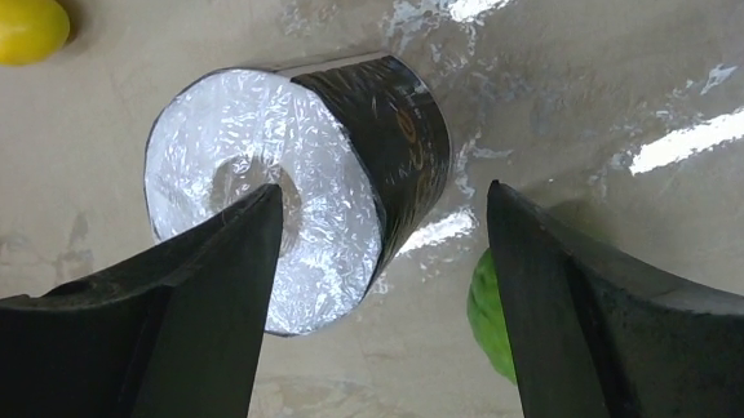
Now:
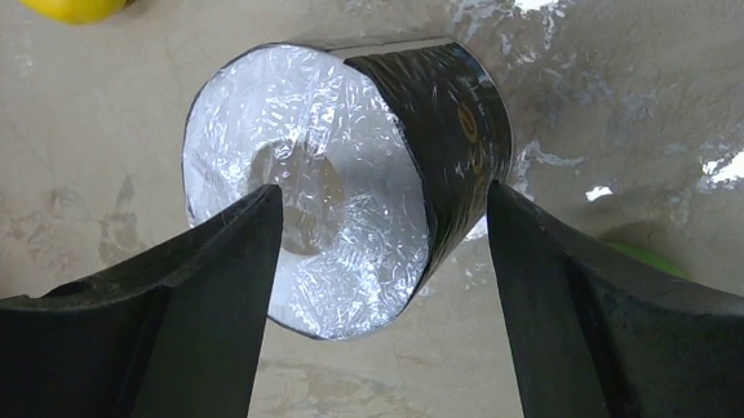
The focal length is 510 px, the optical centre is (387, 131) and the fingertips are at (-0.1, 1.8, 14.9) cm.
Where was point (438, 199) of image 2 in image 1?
[385, 195]
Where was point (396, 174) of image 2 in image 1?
[345, 176]
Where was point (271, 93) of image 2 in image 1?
[226, 114]
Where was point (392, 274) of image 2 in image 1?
[350, 265]
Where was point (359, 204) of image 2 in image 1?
[315, 206]
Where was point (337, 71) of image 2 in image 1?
[285, 89]
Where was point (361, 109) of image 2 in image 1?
[309, 120]
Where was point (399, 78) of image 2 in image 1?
[342, 91]
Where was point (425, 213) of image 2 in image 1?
[375, 208]
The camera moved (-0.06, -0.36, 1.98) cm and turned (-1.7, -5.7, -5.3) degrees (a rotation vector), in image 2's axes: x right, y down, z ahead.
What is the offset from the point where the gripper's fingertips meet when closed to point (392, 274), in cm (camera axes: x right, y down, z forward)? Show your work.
Match in image 1: (350, 265)
Lens distortion: small
With the camera's turn undone = (350, 265) rotated by (1.7, 5.7, 5.3) degrees = (389, 247)
Parallax in y = 247 - 274 = -27 px
Pixels from centre = 247 - 131 = 116 px
Depth = (focal length * move down - pixels from centre * move ahead) / parallax = (510 * (-0.36) - 116 * 1.98) / (-27) = (-183.6 - 229.68) / (-27) = -413.28 / (-27) = 15.3 cm
Right of the camera = (x - centre x) * depth / focal length = (392 - 387) * 15.3 / 510 = 0.1 cm
Down from the camera = (y - centre y) * depth / focal length = (274 - 131) * 15.3 / 510 = 4.3 cm
From the fingertips = (right, down, depth) - fingertips = (0.1, 4.3, 15.3) - (-0.1, 1.8, 14.9) = (0.2, 2.5, 0.4) cm
Would closing now pinch that exact spot? no
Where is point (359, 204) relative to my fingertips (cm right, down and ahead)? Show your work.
Match in image 1: (315, 206)
Lens distortion: small
With the camera's turn undone = (315, 206) rotated by (1.7, 5.7, 5.3) degrees = (360, 185)
Parallax in y = 185 - 204 = -19 px
Pixels from centre = 185 - 131 = 54 px
Depth = (focal length * move down - pixels from centre * move ahead) / parallax = (510 * (-0.36) - 54 * 1.98) / (-19) = (-183.6 - 106.92) / (-19) = -290.52 / (-19) = 15.3 cm
Right of the camera = (x - centre x) * depth / focal length = (359 - 387) * 15.3 / 510 = -0.8 cm
Down from the camera = (y - centre y) * depth / focal length = (204 - 131) * 15.3 / 510 = 2.2 cm
From the fingertips = (right, down, depth) - fingertips = (-0.8, 2.2, 15.3) - (-0.1, 1.8, 14.9) = (-0.7, 0.4, 0.4) cm
Would closing now pinch that exact spot? yes
